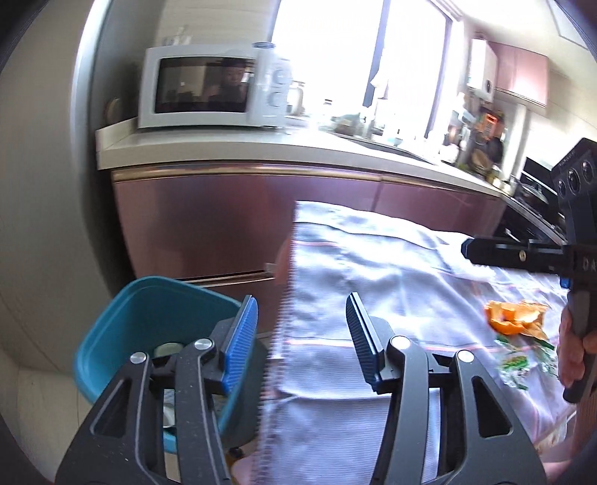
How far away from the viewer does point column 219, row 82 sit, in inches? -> 19.4 in
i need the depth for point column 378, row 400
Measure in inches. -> 5.4 in
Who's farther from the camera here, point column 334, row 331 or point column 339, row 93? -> point column 339, row 93
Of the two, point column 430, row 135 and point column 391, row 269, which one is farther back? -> point column 430, row 135
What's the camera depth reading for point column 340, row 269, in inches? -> 10.3 in
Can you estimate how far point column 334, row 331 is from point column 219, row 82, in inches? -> 25.7 in
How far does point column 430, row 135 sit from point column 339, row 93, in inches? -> 36.3 in
